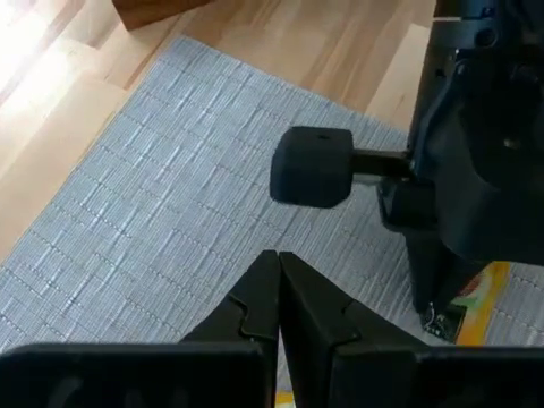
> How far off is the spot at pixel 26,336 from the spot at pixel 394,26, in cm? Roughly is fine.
About 35 cm.
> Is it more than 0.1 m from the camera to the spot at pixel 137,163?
Yes.
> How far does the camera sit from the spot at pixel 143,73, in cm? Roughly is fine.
About 29 cm.
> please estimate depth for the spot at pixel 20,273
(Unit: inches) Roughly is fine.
About 10 in.
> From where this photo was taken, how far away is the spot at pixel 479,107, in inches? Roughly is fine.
About 6 in.
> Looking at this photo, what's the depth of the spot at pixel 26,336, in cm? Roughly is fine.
About 23 cm.
